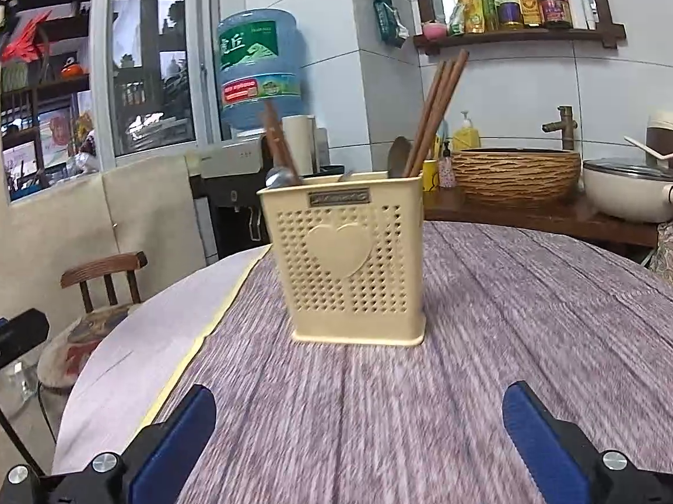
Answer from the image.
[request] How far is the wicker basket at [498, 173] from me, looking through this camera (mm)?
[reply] Maybe 797 millimeters.
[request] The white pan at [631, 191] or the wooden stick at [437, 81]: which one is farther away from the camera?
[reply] The white pan is deeper.
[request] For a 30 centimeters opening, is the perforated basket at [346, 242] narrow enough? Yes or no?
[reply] yes
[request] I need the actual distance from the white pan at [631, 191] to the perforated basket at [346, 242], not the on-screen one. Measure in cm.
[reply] I'd say 68.2 centimeters.
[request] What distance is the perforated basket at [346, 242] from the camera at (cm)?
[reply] Somewhere near 30.0 centimeters.
